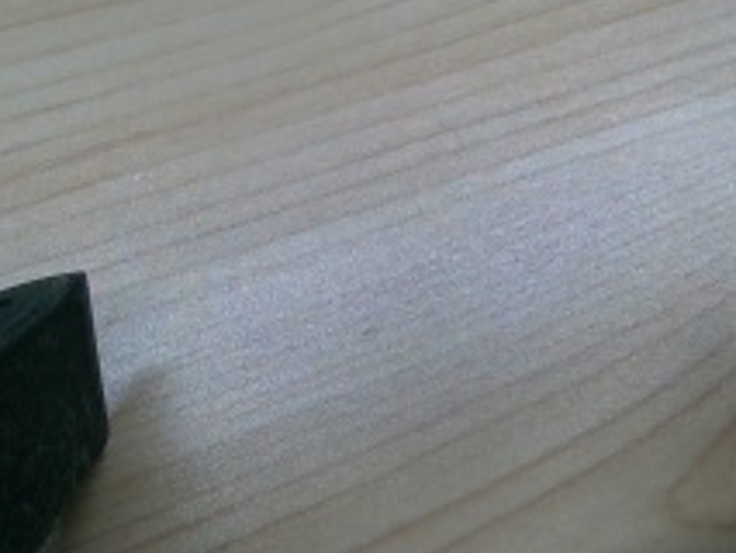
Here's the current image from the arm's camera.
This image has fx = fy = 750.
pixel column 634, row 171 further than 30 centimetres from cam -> No
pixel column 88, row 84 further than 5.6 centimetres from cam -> Yes
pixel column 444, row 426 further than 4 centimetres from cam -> Yes
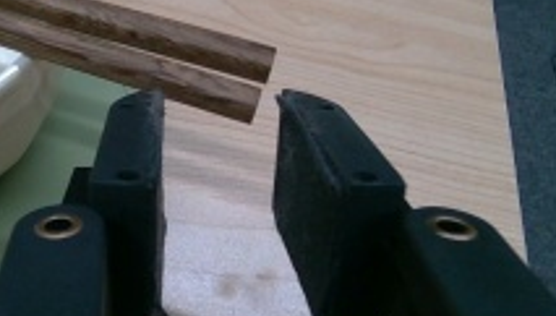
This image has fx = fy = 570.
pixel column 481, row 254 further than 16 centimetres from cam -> No
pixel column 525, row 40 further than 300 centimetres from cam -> No
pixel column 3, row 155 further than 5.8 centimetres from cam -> Yes
